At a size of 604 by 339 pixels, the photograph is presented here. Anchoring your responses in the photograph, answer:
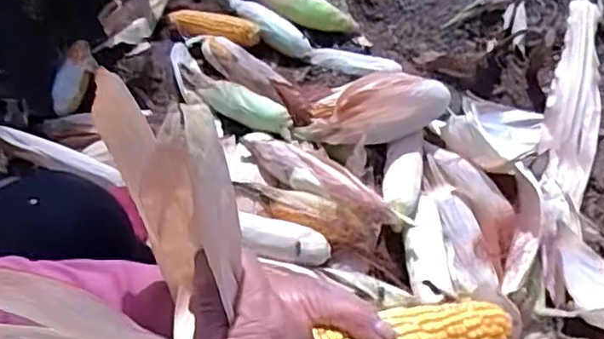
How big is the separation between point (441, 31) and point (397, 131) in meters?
0.318

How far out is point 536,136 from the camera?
46.34 inches

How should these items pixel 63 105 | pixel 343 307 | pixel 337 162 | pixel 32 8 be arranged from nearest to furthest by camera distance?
pixel 343 307, pixel 337 162, pixel 63 105, pixel 32 8

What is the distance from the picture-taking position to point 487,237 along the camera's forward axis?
102.0 centimetres

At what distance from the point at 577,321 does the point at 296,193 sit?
438mm

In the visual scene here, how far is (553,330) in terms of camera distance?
0.966m

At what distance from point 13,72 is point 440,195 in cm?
71.0

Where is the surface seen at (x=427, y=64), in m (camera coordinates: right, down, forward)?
(0.224, -0.188, 1.213)

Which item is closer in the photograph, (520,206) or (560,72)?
(520,206)

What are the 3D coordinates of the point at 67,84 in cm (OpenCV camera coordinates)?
(-37.2, -13.5, 108.4)

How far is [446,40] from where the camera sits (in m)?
1.251

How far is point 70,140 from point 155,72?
0.697 ft

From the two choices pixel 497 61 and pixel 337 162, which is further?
pixel 497 61

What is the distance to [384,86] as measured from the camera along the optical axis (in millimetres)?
1034

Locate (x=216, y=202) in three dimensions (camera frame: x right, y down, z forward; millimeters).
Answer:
(-41, 16, 326)

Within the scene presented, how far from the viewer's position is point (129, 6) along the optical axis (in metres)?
1.210

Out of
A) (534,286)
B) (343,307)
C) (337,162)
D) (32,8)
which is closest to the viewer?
(343,307)

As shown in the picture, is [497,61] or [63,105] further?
[497,61]

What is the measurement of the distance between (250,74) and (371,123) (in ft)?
0.735

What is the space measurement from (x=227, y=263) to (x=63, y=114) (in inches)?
32.10

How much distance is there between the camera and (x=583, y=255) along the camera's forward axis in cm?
102.6

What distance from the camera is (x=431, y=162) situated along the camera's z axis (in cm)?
104.6

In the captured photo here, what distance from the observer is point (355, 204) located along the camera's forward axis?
93.6 centimetres
